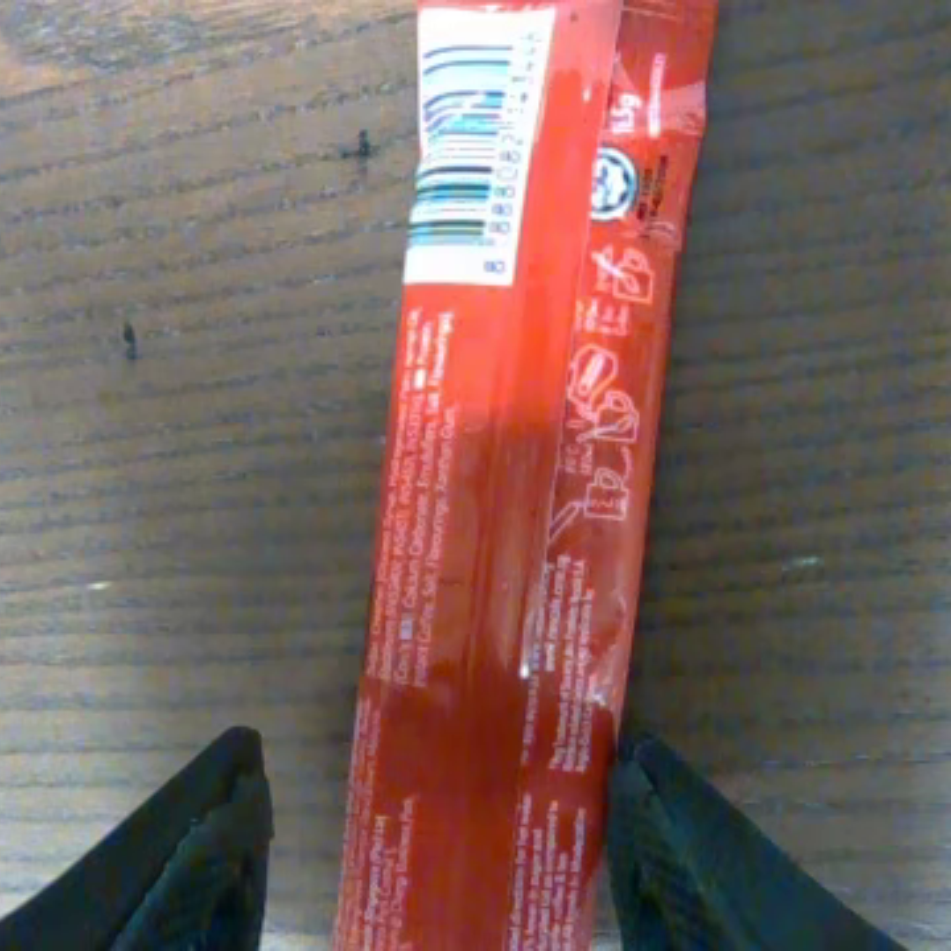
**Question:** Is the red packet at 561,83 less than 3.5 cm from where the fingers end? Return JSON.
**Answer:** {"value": false}

